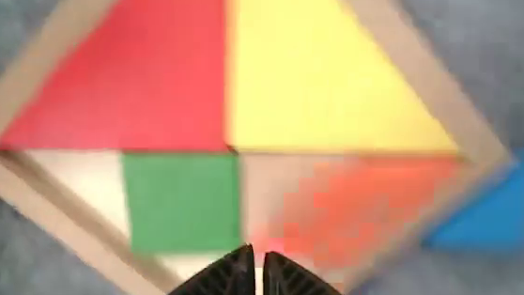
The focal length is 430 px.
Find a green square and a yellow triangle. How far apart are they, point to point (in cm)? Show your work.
Green square: pixel (182, 194), depth: about 13.0 cm
Yellow triangle: pixel (315, 88), depth: about 12.0 cm
Difference across the image: about 5.0 cm
Depth difference = 13.0 - 12.0 = 1.0 cm
Straight-line distance = sqrt(difference across the image^2 + depth difference^2) = sqrt(5.0^2 + 1.0^2) = 5.1 cm
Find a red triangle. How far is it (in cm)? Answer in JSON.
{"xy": [140, 85], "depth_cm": 12.2}
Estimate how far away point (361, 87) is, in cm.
12.1
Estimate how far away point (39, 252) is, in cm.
14.9
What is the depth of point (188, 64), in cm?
11.9
